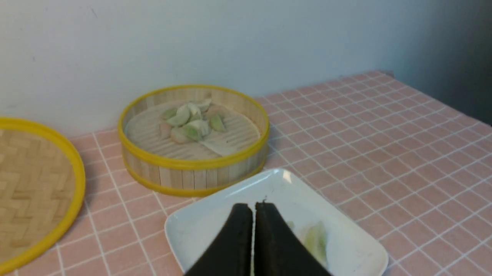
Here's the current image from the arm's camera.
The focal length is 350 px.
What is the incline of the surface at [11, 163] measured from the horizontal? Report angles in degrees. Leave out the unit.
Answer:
26
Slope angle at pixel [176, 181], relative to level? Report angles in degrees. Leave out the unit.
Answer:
90
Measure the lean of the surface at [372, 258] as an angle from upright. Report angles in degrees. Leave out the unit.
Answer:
66
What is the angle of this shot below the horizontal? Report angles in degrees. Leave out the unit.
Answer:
35
